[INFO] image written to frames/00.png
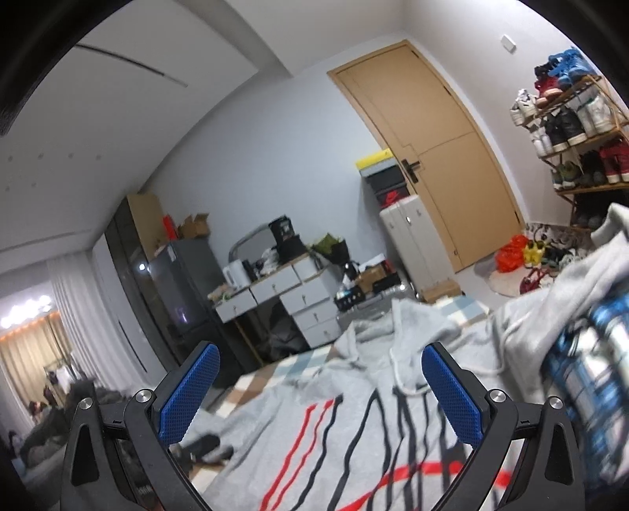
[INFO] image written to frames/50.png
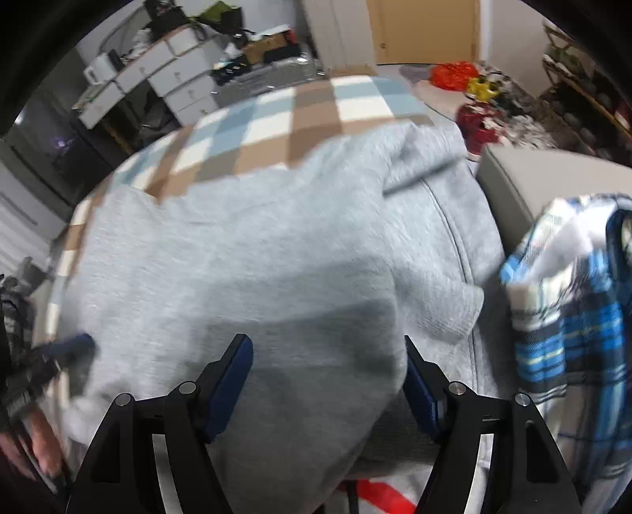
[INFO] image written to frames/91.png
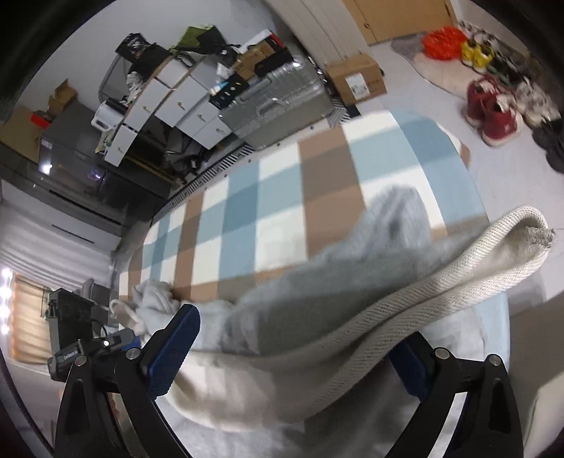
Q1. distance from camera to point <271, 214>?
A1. 0.25 metres

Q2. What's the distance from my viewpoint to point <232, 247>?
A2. 0.27 metres

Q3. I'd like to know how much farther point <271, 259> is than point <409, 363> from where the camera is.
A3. 0.15 metres

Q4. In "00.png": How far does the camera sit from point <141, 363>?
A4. 2.28 metres

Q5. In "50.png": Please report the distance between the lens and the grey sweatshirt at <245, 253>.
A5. 0.15 metres

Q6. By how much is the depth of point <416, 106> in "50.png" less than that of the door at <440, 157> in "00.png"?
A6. 1.34 metres

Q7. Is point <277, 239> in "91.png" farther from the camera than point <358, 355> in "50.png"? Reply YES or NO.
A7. YES

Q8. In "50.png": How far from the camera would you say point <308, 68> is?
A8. 0.71 metres

